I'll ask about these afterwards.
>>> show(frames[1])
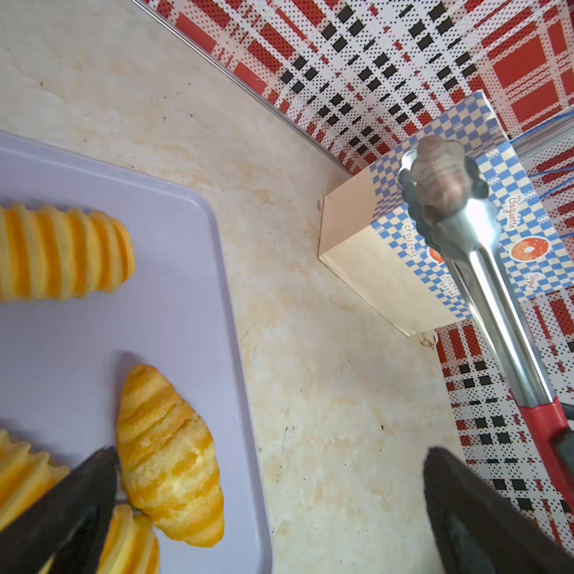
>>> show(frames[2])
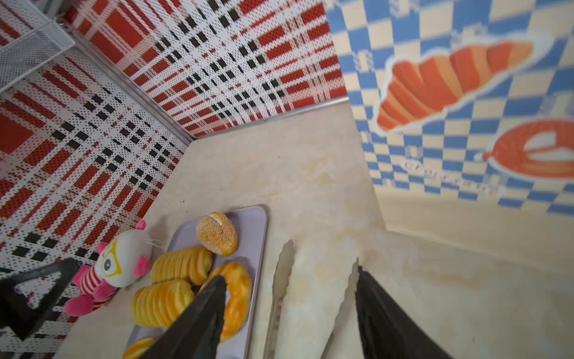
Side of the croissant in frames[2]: right.
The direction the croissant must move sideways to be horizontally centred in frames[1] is right.
